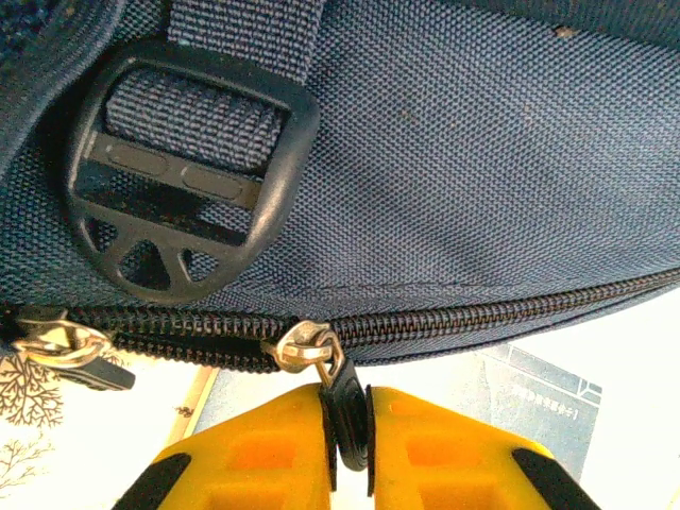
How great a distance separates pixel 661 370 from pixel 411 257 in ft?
0.792

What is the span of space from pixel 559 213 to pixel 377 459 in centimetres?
5.8

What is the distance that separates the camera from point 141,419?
13.9 centimetres

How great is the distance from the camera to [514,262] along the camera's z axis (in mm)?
86

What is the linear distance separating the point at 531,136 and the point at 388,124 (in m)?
0.027

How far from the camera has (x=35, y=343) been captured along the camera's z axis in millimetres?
77

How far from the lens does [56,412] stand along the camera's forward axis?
130 millimetres

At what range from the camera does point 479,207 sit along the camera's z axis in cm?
7.9

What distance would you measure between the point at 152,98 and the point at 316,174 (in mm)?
29

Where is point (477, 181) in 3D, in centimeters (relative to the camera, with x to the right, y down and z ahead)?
(2.5, -1.4, 7.7)

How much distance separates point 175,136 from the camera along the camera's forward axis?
6.1 cm

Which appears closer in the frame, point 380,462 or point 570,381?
point 380,462

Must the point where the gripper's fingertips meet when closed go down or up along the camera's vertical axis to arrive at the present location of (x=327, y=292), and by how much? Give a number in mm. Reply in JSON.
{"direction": "up", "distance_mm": 27}

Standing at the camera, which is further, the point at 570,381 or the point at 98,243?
the point at 570,381

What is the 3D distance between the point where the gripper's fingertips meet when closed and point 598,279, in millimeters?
64

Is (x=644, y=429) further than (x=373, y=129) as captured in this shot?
Yes

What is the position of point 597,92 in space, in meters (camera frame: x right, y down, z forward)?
(0.046, -0.029, 0.074)

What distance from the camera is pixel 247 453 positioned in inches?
2.80

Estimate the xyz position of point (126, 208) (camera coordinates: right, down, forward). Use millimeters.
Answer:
(-34, -7, 65)

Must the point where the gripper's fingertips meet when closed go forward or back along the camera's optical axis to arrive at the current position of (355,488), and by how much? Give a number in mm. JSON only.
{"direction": "forward", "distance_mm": 74}

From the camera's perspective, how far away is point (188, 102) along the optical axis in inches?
2.42

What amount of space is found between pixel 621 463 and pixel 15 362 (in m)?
0.286

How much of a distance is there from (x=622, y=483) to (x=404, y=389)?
0.155 m

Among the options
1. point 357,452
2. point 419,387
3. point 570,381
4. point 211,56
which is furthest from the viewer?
point 570,381

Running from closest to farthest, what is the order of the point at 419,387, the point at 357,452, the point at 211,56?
1. the point at 211,56
2. the point at 357,452
3. the point at 419,387

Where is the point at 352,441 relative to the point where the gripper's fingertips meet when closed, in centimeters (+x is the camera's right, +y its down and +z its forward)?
(0.0, 0.3, -1.1)

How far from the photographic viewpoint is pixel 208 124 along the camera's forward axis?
0.061 meters
